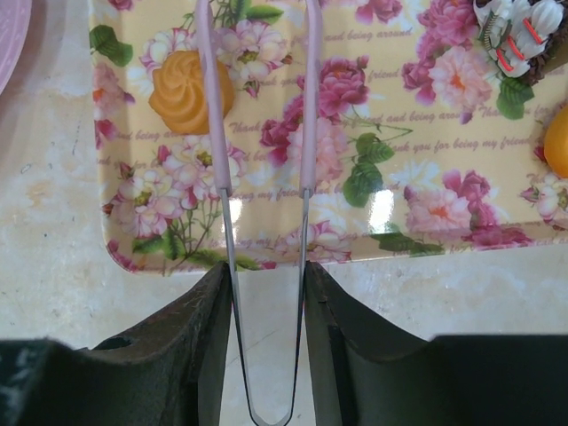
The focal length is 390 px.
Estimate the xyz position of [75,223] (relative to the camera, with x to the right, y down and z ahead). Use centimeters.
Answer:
(-10.7, 0.5, 19.6)

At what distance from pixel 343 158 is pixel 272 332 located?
0.09 m

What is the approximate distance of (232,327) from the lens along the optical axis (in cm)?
19.3

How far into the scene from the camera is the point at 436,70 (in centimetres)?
19.3

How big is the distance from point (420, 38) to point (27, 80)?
205mm

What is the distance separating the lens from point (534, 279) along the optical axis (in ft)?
0.63

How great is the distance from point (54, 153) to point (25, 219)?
3.8 cm

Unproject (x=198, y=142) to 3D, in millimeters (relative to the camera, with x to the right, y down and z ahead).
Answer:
(-43, -36, 194)

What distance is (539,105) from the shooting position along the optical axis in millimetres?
192

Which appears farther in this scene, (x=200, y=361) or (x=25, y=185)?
(x=25, y=185)

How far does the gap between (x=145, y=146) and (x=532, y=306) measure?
0.693ft

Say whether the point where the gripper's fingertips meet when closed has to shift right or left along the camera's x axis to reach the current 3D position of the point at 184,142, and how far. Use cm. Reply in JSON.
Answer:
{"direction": "left", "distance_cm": 4.5}

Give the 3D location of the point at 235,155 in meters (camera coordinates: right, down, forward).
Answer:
(-0.024, -0.029, 0.193)

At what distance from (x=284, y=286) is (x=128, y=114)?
11.8 cm

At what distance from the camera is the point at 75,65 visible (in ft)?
0.66

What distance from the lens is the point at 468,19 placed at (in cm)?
19.5

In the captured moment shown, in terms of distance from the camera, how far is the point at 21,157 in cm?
19.8

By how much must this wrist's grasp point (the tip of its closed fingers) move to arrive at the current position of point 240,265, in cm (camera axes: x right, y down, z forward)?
(-1.5, 0.3, 3.1)

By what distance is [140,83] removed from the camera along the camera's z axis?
0.646 feet

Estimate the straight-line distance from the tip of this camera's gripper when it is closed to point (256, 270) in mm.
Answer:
47

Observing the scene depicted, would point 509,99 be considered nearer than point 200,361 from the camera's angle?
No

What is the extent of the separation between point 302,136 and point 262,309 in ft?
0.29

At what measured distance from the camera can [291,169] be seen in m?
0.19

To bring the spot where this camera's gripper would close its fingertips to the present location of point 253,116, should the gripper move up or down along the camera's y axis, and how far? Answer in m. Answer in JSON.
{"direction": "up", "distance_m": 0.070}

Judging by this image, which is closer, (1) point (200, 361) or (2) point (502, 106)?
(1) point (200, 361)
